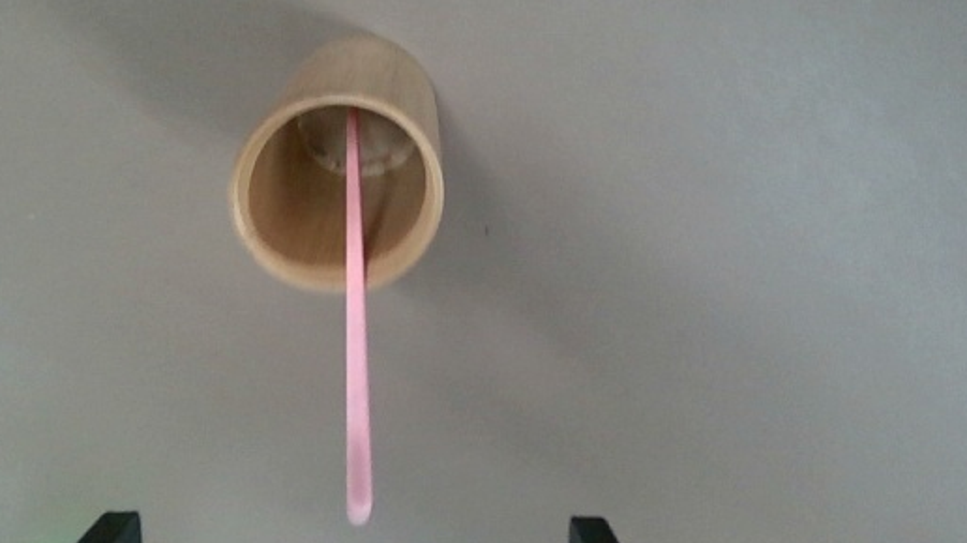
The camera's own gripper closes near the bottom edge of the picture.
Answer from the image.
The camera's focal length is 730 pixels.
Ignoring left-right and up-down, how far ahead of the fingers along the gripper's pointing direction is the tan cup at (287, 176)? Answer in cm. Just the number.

18.2

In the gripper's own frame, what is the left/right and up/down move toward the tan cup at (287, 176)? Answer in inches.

left: 1.7 / up: 3.2

